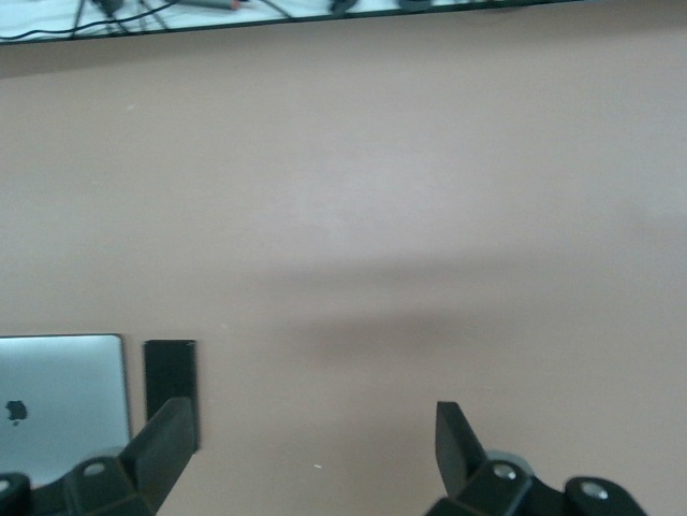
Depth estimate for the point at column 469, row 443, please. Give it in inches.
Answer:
4.6 inches or so.
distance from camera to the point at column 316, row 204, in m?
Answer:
Its depth is about 0.546 metres.
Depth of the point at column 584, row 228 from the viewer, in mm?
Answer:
Close to 531 millimetres.
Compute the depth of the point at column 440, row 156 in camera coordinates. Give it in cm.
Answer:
53.3 centimetres from the camera.
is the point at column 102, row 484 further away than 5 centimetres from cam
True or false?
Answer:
true
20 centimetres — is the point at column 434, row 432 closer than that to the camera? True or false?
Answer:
false
